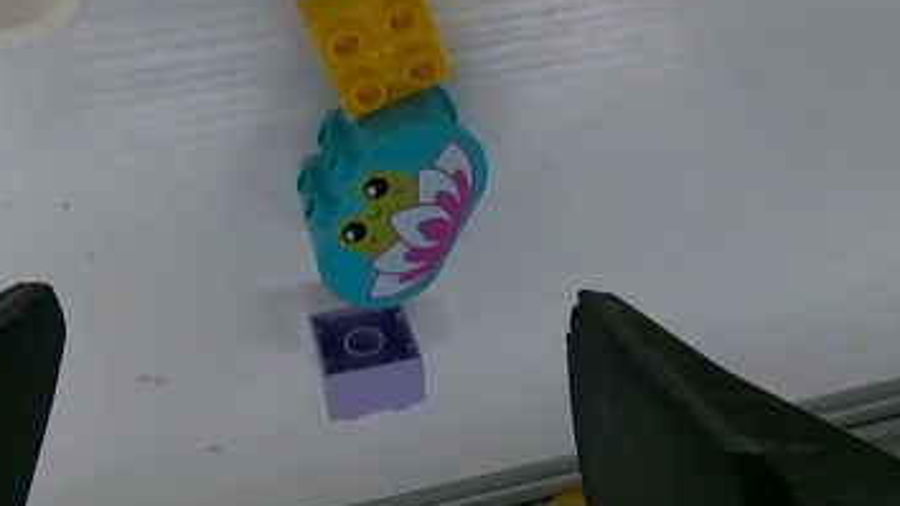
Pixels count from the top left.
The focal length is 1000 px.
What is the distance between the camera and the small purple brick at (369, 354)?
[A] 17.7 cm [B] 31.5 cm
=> [B]
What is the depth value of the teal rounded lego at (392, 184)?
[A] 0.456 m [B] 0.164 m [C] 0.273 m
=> [C]
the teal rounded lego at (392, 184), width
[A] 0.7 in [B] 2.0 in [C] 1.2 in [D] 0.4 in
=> [B]
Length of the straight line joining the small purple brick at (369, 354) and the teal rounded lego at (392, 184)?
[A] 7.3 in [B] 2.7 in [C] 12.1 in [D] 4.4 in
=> [B]
